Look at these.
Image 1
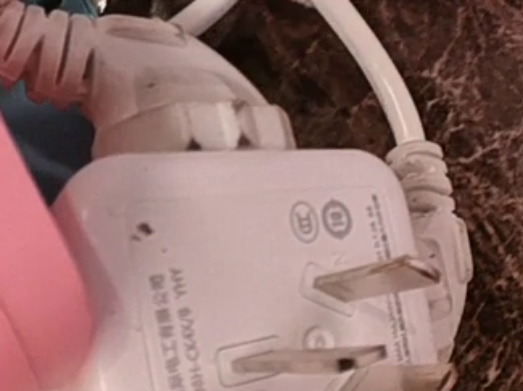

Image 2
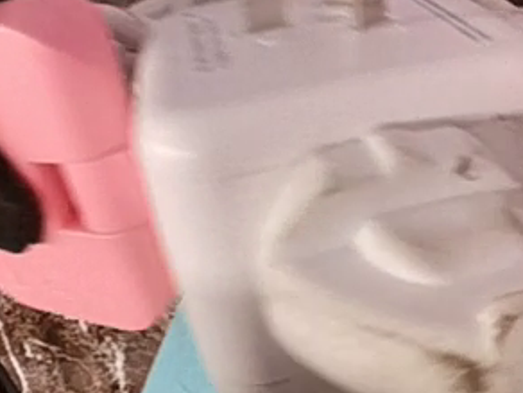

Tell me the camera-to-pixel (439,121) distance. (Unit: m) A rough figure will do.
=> ~0.08 metres
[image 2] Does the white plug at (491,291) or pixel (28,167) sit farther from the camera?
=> Pixel (28,167)
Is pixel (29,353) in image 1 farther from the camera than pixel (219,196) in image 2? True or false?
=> False
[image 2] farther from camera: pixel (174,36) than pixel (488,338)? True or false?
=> True
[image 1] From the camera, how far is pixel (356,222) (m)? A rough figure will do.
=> ~0.08 metres
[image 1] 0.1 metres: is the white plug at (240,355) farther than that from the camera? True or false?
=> False
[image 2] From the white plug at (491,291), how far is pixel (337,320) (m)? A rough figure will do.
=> ~0.02 metres
